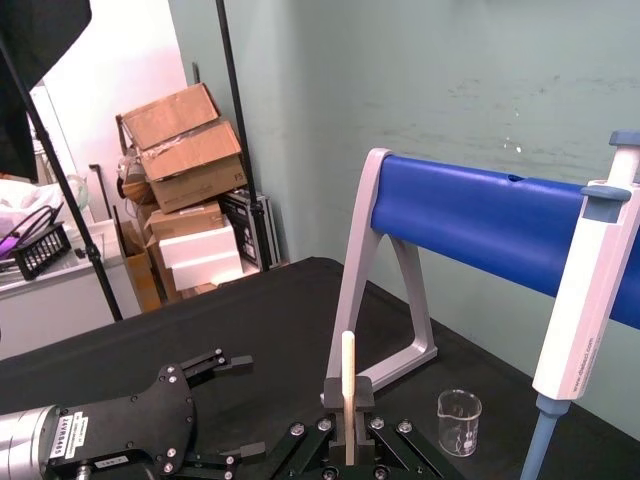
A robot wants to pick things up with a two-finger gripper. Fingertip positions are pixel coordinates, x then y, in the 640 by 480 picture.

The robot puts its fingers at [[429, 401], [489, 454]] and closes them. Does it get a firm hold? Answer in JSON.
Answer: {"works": true}

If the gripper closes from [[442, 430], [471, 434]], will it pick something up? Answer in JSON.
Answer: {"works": false, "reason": "too_narrow"}

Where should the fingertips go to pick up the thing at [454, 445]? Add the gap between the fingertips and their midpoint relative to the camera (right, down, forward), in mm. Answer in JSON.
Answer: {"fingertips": [[426, 420], [490, 433]], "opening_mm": 60, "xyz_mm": [130, 175, 380]}

